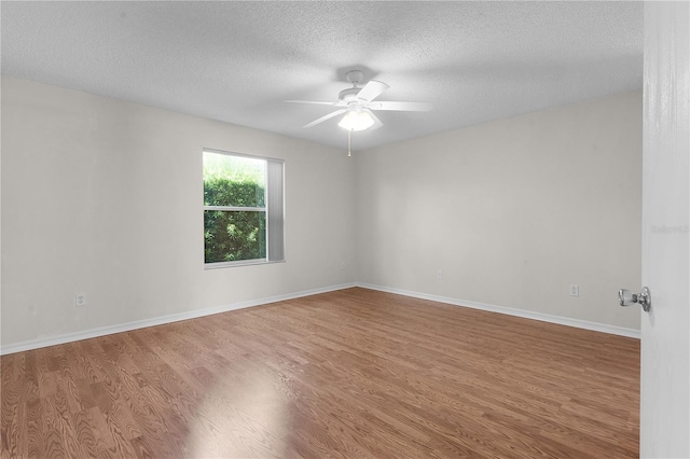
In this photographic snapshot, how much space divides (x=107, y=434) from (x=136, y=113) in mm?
3180

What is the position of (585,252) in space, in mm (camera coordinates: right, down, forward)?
(2626, 253, 3666)

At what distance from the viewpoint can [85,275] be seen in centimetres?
336

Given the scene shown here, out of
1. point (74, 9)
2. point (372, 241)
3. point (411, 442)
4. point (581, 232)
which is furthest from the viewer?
point (372, 241)

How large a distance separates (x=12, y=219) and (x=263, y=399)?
282 cm

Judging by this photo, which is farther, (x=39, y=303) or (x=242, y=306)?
(x=242, y=306)

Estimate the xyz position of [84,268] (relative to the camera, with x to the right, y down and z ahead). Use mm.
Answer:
(-2599, 393, 3357)

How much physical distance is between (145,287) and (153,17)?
2.75 meters

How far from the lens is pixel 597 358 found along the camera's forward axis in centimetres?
282

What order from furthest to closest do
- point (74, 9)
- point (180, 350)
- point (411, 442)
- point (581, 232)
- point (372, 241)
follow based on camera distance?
1. point (372, 241)
2. point (581, 232)
3. point (180, 350)
4. point (74, 9)
5. point (411, 442)

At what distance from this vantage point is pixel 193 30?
7.54 feet

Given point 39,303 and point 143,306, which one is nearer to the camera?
point 39,303

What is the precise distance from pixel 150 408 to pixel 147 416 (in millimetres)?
84

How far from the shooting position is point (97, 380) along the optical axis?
7.87ft

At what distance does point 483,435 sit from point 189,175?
393 cm

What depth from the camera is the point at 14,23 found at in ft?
7.16

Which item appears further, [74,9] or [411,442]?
[74,9]

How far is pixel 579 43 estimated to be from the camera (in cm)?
245

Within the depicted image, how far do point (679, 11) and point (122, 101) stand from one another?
4314 millimetres

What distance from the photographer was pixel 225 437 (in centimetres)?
176

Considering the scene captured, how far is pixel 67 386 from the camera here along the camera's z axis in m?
2.32

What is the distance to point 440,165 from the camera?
4.91 metres

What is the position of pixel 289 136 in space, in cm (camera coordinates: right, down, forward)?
(-84, -141, 509)
